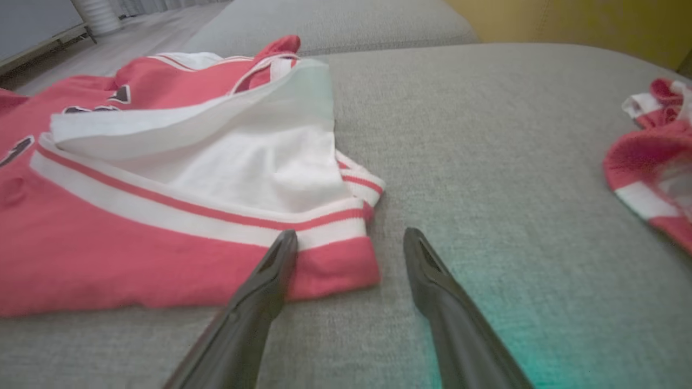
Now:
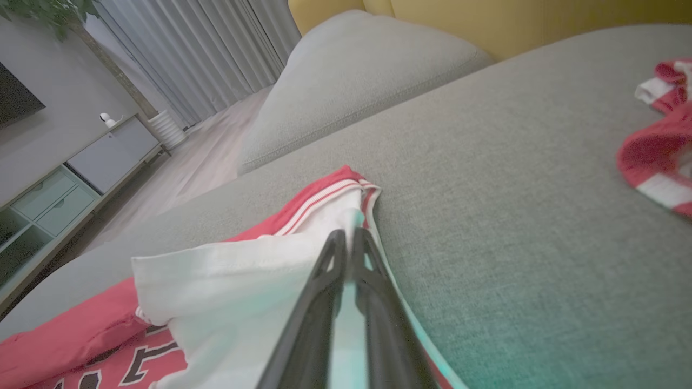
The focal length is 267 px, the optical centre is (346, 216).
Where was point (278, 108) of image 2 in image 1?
[240, 15]
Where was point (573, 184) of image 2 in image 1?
[553, 171]
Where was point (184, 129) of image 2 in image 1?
[120, 17]
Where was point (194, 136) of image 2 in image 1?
[132, 29]
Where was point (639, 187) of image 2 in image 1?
[618, 190]
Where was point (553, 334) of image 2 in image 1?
[508, 327]
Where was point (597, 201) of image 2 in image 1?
[574, 194]
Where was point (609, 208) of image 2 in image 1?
[585, 204]
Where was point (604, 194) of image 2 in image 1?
[582, 189]
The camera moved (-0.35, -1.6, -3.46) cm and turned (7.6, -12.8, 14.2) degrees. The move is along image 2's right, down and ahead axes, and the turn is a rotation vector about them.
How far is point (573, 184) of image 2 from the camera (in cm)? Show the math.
Same point in image 1: (553, 171)
Lens distortion: small
Corrected for the turn = (553, 171) rotated by (-7.6, 12.8, -14.2) degrees = (643, 133)
Disparity in x = 643 − 573 = 70 px
Pixels from centre = 643 − 346 = 297 px
Depth = (focal length × move right − pixels from centre × move ahead) / disparity = (267 × (-0.35) − 297 × (-3.46)) / 70 = (-93.45 − (-1027.62)) / 70 = 934.17 / 70 = 13.3 cm
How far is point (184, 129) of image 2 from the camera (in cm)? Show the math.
Same point in image 1: (120, 17)
Lens distortion: too large to triangulate
Depth ≈ 348.8 cm
